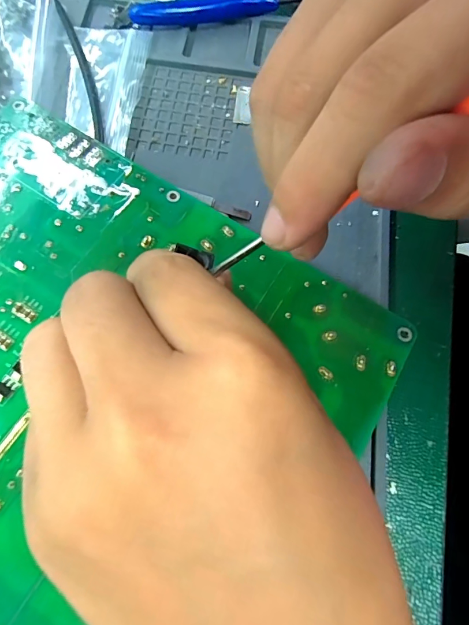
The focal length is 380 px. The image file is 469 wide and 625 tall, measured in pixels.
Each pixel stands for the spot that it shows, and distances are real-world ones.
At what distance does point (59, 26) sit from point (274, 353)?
0.877 feet

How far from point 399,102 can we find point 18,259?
0.147 meters

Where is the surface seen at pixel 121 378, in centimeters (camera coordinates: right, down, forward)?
(-2.2, 1.3, 7.3)

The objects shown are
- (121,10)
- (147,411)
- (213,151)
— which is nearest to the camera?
(147,411)

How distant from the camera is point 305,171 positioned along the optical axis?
88 millimetres

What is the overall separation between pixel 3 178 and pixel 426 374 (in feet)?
0.704

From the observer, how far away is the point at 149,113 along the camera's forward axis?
0.217 m

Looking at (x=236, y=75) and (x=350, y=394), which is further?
(x=236, y=75)

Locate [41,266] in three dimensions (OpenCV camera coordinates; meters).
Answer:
(-0.080, -0.020, 0.152)

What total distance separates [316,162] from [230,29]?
215mm

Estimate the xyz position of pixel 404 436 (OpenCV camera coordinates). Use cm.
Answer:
(7.7, 5.6, 17.7)

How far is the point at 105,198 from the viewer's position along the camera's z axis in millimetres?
165

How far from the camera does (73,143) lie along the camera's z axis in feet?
0.569

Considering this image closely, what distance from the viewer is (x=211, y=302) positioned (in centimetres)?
8.6

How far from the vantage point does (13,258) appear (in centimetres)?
15.2

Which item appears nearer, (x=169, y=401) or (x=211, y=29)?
(x=169, y=401)

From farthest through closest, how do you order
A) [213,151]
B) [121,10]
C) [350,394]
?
[121,10], [213,151], [350,394]

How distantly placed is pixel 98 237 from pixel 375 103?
12.2 centimetres

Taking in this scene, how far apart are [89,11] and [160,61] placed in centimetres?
6.6

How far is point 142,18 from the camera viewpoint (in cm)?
22.2

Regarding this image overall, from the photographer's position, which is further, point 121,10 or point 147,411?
point 121,10

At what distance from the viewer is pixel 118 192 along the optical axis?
16.7 cm

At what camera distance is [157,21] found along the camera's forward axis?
8.84 inches
